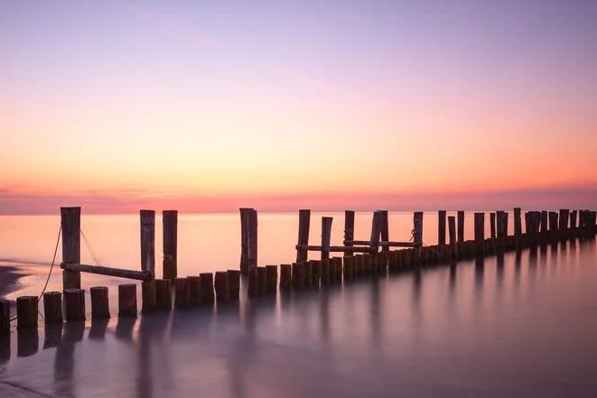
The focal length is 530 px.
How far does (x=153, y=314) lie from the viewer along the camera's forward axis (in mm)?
9906

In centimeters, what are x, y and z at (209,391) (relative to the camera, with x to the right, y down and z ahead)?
(-104, 226, 602)

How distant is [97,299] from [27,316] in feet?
4.53

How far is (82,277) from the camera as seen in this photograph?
17823 millimetres

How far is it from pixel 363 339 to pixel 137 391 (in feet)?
15.0

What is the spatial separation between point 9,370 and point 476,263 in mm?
18991

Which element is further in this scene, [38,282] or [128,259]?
[128,259]

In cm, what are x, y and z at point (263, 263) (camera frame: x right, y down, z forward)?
(-168, 301, 2439)

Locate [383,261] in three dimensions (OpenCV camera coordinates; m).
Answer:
(2.80, 2.12, 17.94)

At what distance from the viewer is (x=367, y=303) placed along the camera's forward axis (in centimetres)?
1277

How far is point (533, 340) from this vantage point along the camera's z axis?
388 inches

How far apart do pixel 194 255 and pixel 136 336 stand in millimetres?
18476

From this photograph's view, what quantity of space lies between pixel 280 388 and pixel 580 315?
9067mm

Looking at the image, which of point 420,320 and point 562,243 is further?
point 562,243

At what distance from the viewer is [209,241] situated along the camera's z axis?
122ft

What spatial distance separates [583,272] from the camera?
67.2 ft

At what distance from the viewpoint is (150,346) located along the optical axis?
25.7ft

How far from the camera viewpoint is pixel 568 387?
276 inches

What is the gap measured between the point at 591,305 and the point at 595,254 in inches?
577

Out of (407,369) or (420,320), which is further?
(420,320)

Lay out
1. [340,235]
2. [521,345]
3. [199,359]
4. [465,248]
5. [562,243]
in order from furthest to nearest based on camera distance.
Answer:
1. [340,235]
2. [562,243]
3. [465,248]
4. [521,345]
5. [199,359]

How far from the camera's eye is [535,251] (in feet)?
89.6

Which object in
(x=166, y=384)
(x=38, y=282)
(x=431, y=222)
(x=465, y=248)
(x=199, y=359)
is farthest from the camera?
(x=431, y=222)
